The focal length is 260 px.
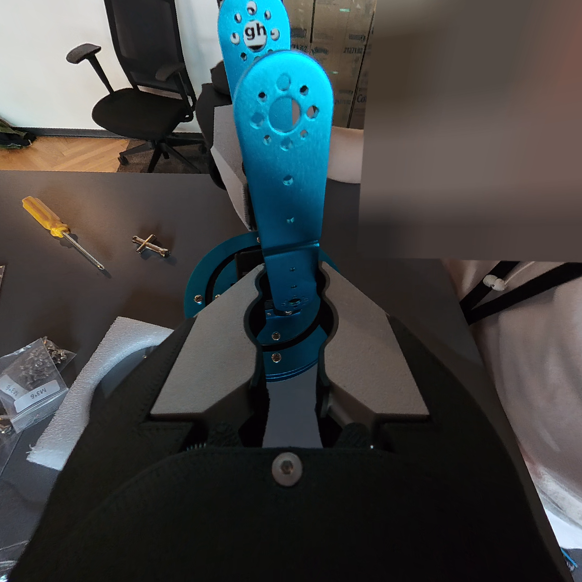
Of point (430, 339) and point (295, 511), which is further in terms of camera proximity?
point (430, 339)

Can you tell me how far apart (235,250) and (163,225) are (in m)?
0.17

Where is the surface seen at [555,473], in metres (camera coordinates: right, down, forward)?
(0.213, 0.146, 0.205)

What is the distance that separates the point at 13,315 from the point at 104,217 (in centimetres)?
13.5

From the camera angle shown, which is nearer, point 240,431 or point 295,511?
point 295,511

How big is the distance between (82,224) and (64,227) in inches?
0.80

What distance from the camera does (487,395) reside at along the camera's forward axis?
0.24 meters

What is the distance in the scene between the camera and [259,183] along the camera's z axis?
7.7 cm

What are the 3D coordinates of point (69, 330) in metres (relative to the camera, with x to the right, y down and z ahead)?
(-0.208, 0.037, 0.249)

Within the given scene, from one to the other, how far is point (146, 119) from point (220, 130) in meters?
1.96

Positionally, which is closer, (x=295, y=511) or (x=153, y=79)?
(x=295, y=511)

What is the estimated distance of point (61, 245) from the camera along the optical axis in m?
0.29

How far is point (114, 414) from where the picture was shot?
65 mm

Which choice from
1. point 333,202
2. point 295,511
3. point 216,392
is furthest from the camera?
point 333,202

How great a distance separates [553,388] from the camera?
20.3cm

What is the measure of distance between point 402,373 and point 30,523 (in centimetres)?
27.3

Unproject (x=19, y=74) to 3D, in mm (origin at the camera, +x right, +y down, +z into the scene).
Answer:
(-1906, -1524, 1841)

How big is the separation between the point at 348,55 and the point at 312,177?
8.365 feet

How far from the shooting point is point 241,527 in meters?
0.04

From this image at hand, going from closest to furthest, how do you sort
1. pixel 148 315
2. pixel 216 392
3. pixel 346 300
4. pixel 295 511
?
pixel 295 511
pixel 216 392
pixel 346 300
pixel 148 315

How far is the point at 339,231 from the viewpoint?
32.9 centimetres

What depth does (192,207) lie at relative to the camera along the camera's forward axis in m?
0.34

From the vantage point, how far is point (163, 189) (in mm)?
346
